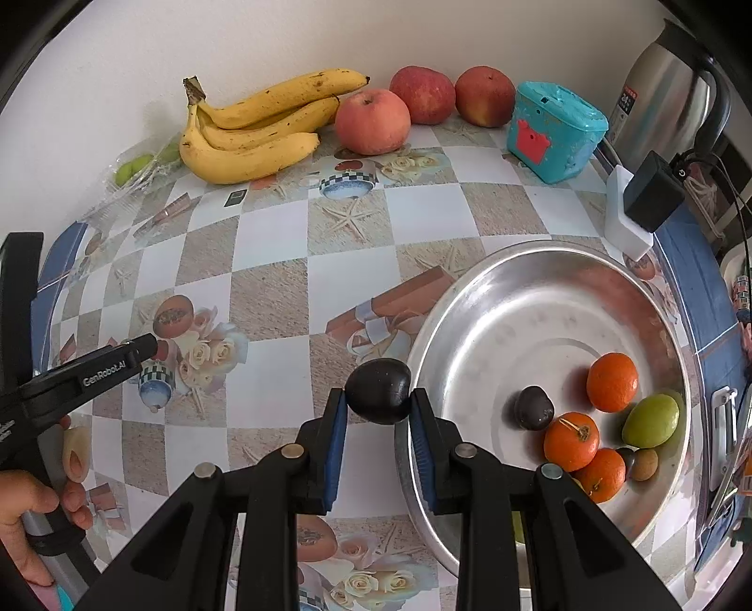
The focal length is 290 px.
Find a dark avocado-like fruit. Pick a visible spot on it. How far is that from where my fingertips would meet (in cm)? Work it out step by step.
Where the fingertips would meet: at (376, 402), depth ≈ 12.9 cm
Dark avocado-like fruit: at (379, 397), depth ≈ 11.0 cm
Ahead = object depth − fingertip depth = 11.0 − 12.9 = -1.9 cm
Right of the fingertips ≈ 0.1 cm
Down from the fingertips ≈ -0.7 cm
Total distance = √(ahead² + right² + down²) = √((-1.9)² + 0.1² + (-0.7)²) = 2.0 cm
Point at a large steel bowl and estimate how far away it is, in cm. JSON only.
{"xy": [513, 301], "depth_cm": 18.1}
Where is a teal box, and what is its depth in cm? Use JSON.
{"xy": [552, 132], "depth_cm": 17.6}
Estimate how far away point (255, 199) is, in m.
0.242
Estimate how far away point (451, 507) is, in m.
0.062
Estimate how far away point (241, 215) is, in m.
0.237
